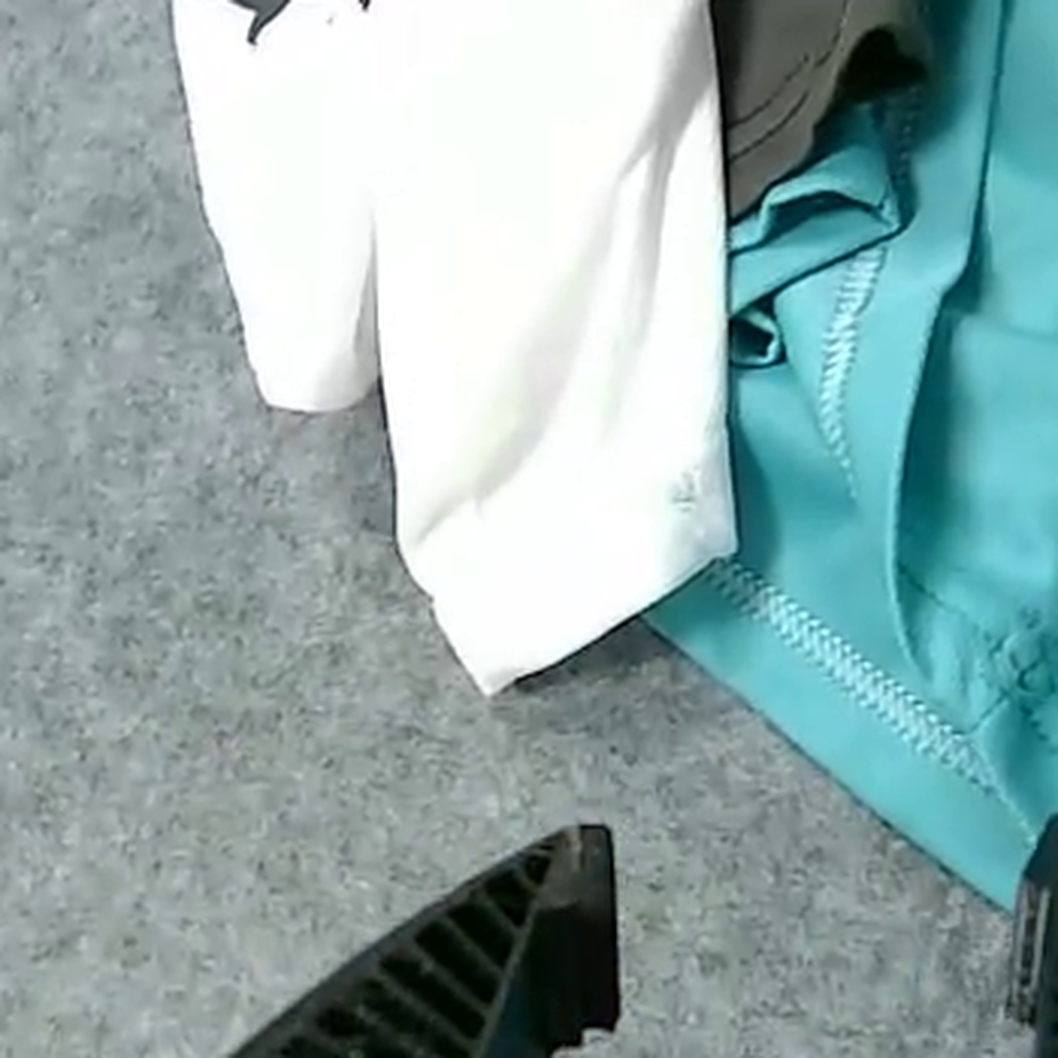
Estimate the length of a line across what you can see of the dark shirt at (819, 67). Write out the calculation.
Real size: about 3.7 cm
Edges: (719, 76), (924, 59)
Apparent size = sqrt((924 - 719)^2 + (76 - 59)^2) = 206 px
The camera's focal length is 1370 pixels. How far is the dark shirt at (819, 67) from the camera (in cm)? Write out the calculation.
Depth = focal length * real size / apparent size = 1370 * 3.7 / 206 = 24.6 cm
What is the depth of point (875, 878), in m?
0.208
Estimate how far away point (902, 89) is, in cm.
23.2
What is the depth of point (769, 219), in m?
0.235
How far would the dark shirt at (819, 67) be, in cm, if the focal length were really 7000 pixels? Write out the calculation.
Depth = focal length * real size / apparent size = 7000 * 3.7 / 206 = 125.7 cm
